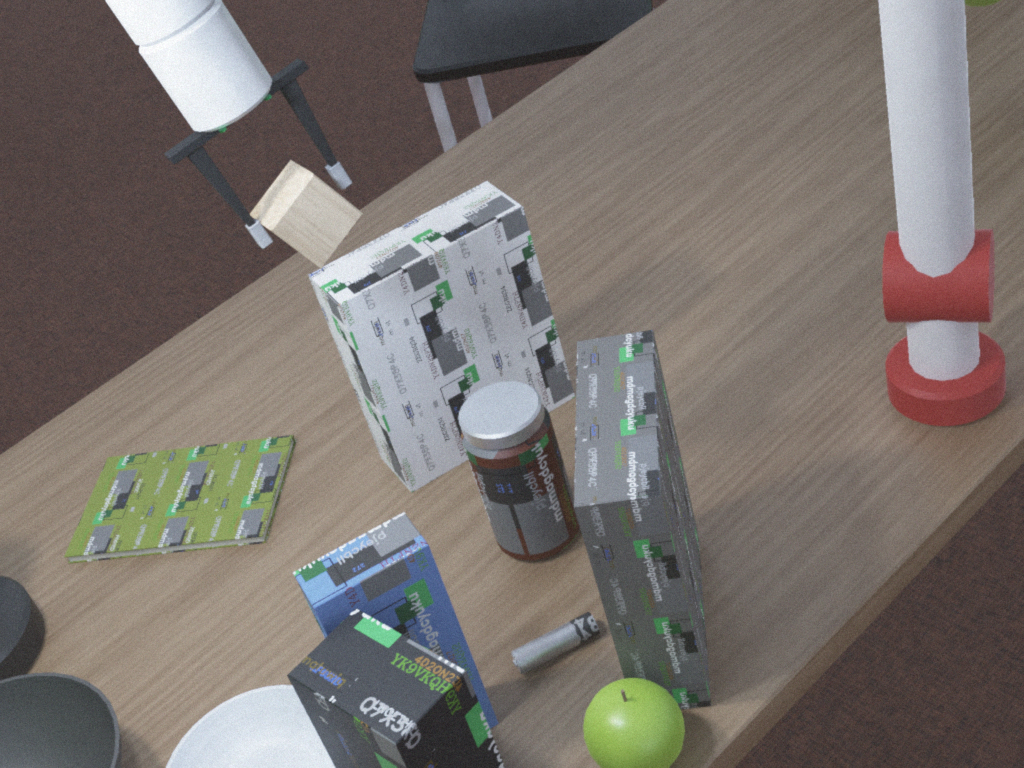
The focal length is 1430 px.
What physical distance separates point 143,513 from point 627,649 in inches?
20.63

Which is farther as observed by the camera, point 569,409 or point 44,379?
point 44,379

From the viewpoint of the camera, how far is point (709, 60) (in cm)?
168.7

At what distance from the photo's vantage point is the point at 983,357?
1.135m

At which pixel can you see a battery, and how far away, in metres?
(555, 642), 1.039 metres

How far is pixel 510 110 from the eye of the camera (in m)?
1.708

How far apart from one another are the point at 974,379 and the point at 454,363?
16.34 inches

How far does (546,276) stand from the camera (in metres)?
1.426

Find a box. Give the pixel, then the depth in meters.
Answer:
[639,516], 0.869 meters

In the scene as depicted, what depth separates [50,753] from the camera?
3.530 feet

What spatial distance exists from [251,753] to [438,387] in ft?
1.081

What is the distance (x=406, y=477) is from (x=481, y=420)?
0.573ft

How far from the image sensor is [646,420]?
2.987ft

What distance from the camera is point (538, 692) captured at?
3.375 feet

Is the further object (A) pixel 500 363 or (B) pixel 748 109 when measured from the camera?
(B) pixel 748 109

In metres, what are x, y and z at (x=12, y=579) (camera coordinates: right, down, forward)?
(-0.424, 0.166, 1.212)

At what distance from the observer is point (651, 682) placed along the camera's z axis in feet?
3.109

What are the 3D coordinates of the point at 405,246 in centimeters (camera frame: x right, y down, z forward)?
(-8.5, -11.0, 114.0)
